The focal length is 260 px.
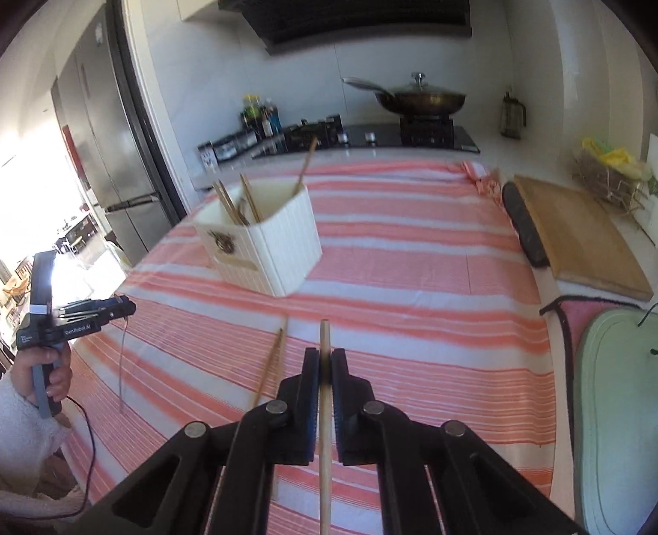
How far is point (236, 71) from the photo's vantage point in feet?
3.182

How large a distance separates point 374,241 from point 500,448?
1.174 feet

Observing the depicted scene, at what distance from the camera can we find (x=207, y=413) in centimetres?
24.7

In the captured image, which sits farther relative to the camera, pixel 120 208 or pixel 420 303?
pixel 120 208

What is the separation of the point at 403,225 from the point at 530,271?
240 mm

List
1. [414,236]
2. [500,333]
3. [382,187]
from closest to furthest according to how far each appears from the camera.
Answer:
1. [500,333]
2. [414,236]
3. [382,187]

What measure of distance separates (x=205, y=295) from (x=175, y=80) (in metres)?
0.900

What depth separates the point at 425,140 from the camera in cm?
72.3

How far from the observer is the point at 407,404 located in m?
0.228

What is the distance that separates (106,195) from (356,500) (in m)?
1.741

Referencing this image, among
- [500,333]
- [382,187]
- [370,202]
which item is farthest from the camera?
[382,187]

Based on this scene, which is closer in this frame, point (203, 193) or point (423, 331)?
point (423, 331)

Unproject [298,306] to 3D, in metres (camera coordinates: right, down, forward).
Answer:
(-0.043, 0.053, 0.359)

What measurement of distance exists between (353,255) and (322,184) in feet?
1.012

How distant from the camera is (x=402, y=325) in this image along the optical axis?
30.4 cm

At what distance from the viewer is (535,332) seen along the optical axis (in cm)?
24.6

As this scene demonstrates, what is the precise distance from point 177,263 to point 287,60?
109.7 cm

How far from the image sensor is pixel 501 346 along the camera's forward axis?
24.2cm

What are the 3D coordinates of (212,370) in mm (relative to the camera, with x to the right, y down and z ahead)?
(-150, 131, 296)

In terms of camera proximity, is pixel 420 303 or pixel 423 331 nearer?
pixel 423 331

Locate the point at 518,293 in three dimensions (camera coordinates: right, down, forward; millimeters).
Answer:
(260, 30, 292)

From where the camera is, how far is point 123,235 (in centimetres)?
130.5

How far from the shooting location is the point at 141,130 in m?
0.687
